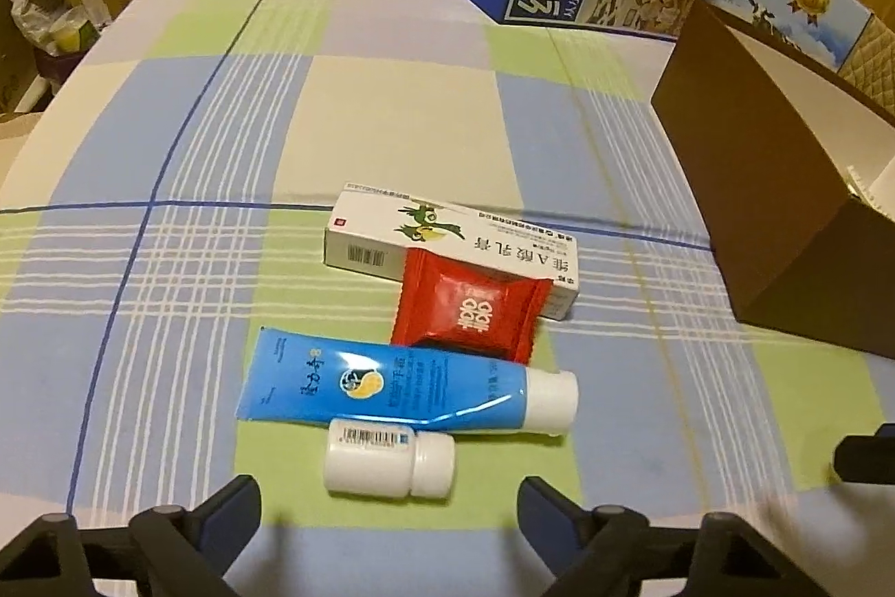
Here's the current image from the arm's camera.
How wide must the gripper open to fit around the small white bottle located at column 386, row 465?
27 millimetres
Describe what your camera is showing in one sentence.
Several small items, including a carton, a shiny wrapped packet, a squeeze tube and a little bottle, lie close together on a checked tablecloth beside a box, with my gripper's dark jaws at the bottom of the view.
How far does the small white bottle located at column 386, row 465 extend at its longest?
48 millimetres
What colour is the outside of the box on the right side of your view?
It is brown.
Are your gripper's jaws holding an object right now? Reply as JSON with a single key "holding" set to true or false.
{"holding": false}
